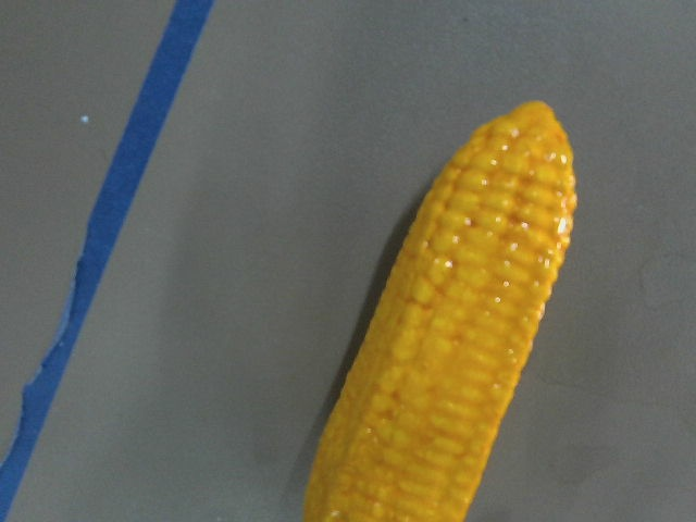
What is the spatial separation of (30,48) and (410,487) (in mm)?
163

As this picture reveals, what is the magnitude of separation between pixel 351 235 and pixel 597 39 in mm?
93

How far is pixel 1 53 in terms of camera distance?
5.86 inches

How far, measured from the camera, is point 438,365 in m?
0.117

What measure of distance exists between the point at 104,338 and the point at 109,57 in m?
0.087

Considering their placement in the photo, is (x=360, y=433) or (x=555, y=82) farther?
(x=555, y=82)

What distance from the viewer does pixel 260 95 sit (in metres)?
0.150

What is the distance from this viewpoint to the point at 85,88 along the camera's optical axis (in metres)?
0.150

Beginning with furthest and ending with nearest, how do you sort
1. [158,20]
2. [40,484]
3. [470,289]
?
1. [40,484]
2. [158,20]
3. [470,289]

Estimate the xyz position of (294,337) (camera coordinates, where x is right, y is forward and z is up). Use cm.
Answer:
(-1.7, 16.0, -2.5)

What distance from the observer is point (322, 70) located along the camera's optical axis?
149mm

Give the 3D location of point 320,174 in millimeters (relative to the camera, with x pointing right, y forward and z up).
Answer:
(-9, 153, 26)

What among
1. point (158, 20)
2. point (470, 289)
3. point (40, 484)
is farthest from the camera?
point (40, 484)

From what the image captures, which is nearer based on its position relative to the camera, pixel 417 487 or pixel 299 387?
pixel 417 487

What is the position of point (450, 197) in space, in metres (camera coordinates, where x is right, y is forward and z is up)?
(0.025, 0.121, 0.015)

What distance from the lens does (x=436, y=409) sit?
0.118m

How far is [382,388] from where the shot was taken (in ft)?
0.393

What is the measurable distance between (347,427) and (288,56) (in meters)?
0.107

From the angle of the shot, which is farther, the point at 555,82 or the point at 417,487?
the point at 555,82

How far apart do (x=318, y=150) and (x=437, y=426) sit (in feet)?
0.281

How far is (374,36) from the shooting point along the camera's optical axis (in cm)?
14.7

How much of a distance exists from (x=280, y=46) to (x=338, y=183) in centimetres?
4.4

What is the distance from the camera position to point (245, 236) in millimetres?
156
